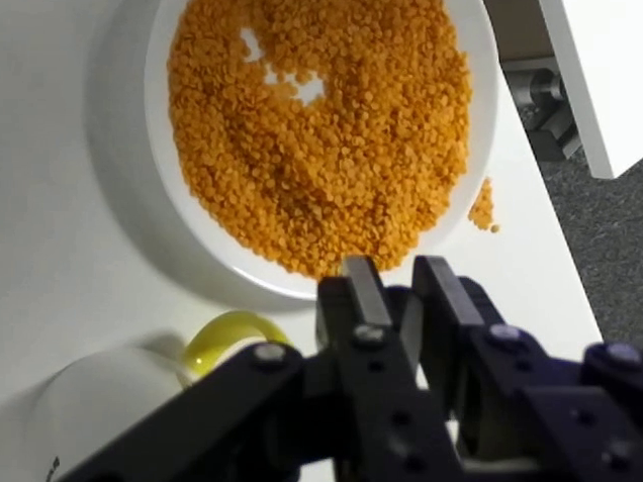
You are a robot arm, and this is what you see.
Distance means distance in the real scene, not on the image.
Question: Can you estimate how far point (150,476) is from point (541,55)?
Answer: Approx. 74.8 centimetres

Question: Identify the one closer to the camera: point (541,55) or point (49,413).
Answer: Point (49,413)

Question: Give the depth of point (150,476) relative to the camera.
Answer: Approx. 9.1 centimetres

